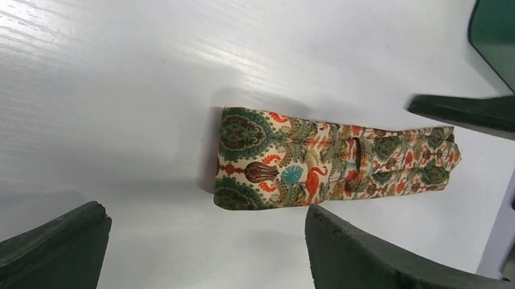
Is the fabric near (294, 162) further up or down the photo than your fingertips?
up
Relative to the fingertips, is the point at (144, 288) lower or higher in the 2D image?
lower
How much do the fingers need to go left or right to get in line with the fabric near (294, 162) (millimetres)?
49 millimetres to the right
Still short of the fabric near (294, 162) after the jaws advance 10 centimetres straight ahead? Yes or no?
no
